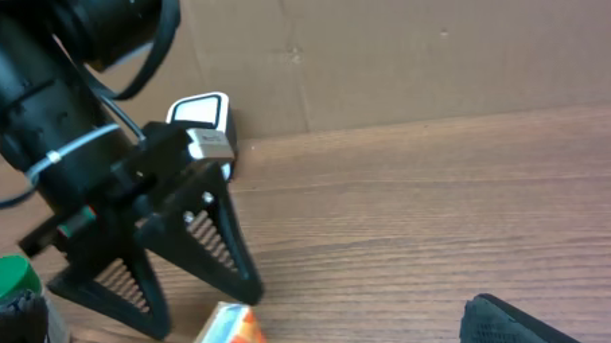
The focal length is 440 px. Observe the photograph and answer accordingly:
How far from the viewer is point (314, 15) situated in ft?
1.91

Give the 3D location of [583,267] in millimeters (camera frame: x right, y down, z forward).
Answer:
(204, 70, 349)

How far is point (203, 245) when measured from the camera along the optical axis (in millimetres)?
251

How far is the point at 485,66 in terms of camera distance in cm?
57.6

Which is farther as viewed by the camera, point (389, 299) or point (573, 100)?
point (573, 100)

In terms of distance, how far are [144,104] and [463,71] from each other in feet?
1.61

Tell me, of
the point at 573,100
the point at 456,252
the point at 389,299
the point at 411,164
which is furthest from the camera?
the point at 573,100

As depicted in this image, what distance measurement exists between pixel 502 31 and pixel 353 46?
18.0 cm

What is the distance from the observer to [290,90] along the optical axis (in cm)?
64.5

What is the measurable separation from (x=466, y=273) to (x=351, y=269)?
8.9cm

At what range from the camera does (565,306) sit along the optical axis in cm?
32.0

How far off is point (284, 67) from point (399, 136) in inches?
7.37

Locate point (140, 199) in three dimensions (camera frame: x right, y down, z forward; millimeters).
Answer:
(-90, 15, 231)

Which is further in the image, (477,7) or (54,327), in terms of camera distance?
(477,7)

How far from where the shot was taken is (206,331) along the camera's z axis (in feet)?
0.91

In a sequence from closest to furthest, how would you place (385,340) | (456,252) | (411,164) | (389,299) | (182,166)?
(182,166) < (385,340) < (389,299) < (456,252) < (411,164)

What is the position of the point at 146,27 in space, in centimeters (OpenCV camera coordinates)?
(-9.2, -8.3, 23.9)

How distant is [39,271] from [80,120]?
1.043 feet

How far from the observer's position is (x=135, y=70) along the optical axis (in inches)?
26.66

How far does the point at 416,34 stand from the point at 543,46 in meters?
0.15

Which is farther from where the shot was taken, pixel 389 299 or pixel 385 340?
pixel 389 299

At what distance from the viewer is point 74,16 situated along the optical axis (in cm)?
21.2

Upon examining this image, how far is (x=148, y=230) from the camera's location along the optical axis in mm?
224
